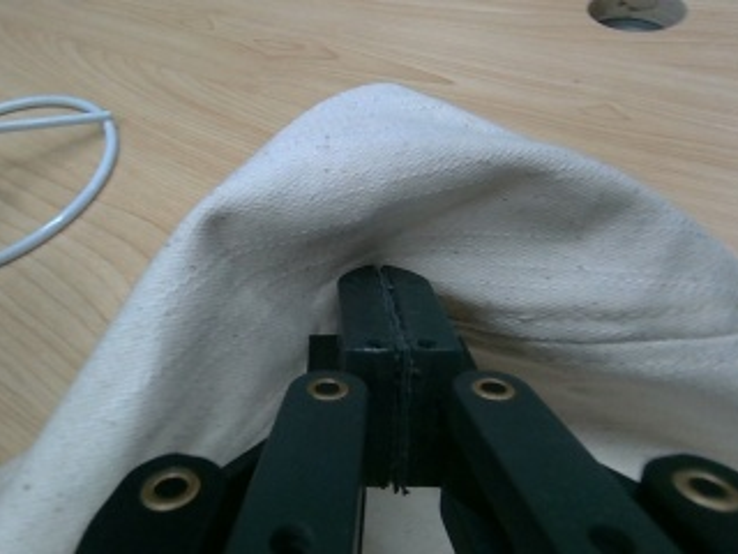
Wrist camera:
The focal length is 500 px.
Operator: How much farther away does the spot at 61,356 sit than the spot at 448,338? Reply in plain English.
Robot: My estimate is 0.093 metres.
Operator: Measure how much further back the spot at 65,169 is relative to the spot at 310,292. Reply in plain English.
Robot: 0.124 metres more distance.
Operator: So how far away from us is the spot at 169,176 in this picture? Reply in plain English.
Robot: I'd estimate 0.233 metres.
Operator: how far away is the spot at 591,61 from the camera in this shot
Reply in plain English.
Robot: Approximately 0.259 metres.
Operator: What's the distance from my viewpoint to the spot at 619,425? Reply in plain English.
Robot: 0.129 metres.
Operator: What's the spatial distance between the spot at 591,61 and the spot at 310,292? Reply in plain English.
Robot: 0.219 metres
